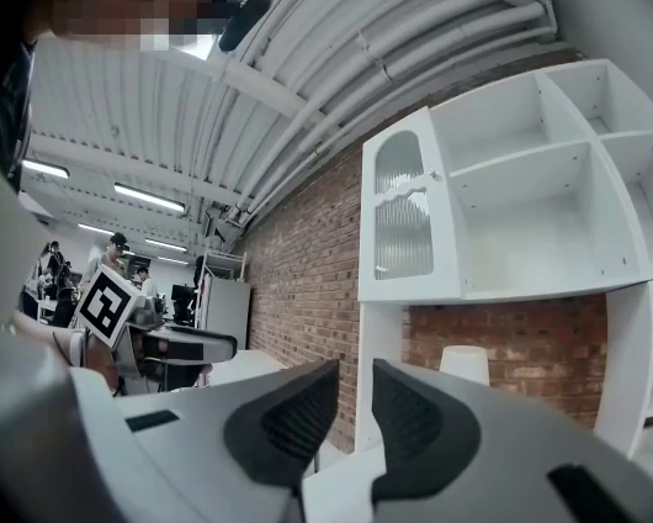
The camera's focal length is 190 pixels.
Which is nearer to the camera, would you say: the spot at column 269, row 230 or the spot at column 436, row 147?
Answer: The spot at column 436, row 147.
Next, the distance between the spot at column 458, row 279 and the spot at column 343, row 429. Round it.
Answer: 43 inches.
If you measured from the camera, how much farther would the spot at column 423, row 345 be than the spot at column 458, row 279? Round it.
Answer: 12 inches.
Please determine whether the spot at column 330, row 146 is closer to the camera than the spot at column 381, row 385.
Answer: No.
